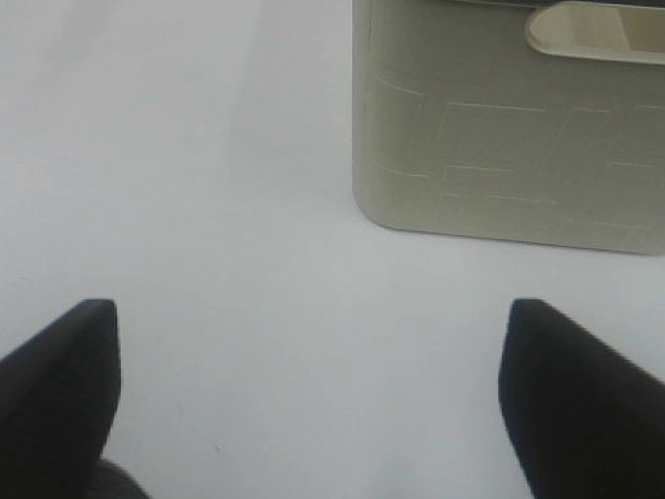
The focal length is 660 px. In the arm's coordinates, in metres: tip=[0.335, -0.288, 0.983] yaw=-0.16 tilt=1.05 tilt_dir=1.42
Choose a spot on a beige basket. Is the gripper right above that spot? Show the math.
Beige basket: at (507, 159)
Spot straight below the gripper: below the image
Error right in the image: about 0.104 m
Error up in the image: about 0.169 m
Image right, in the arm's axes = (cos(yaw), sin(yaw)) = (cos(-0.16), sin(-0.16)) = (0.987, -0.159)
Image up, in the arm's axes = (-sin(yaw), cos(yaw)) = (0.159, 0.987)
Move = error right * image right + error up * image up = 0.104 * (0.987, -0.159) + 0.169 * (0.159, 0.987) = (0.130, 0.150) m
Target = tip + move = (0.335, -0.288) + (0.130, 0.150) = (0.465, -0.138) m
Distance to move = sqrt(0.130^2 + 0.150^2) = 0.198 m
Lined up (within 0.02 m)? 0.198 >= 0.02, so no
